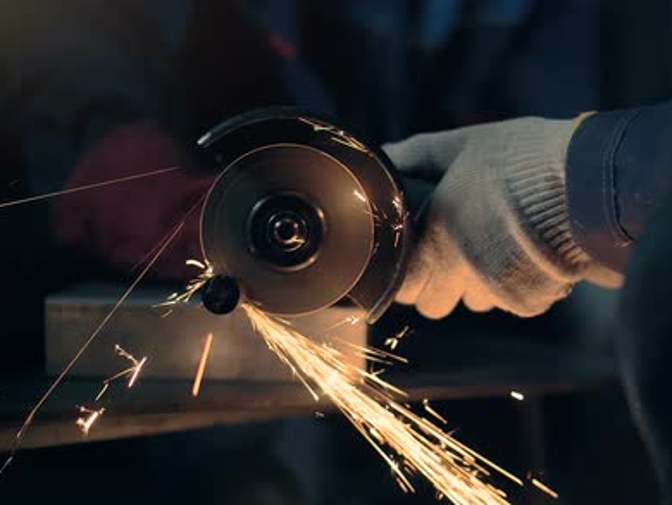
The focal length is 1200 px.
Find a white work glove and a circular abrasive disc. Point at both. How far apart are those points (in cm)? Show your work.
White work glove: pixel (495, 219), depth ≈ 84.8 cm
Circular abrasive disc: pixel (319, 218), depth ≈ 78.8 cm
Gap in the image plane ≈ 11.7 cm
Depth gap = 84.8 − 78.8 = 6.0 cm
Total distance = √(gap in the image plane² + depth gap²) = √(11.7² + 6.0²) = 13.1 cm
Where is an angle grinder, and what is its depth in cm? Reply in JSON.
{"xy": [302, 216], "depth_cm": 78.3}
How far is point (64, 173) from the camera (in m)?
0.976
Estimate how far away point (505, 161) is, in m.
0.849
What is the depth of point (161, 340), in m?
0.828
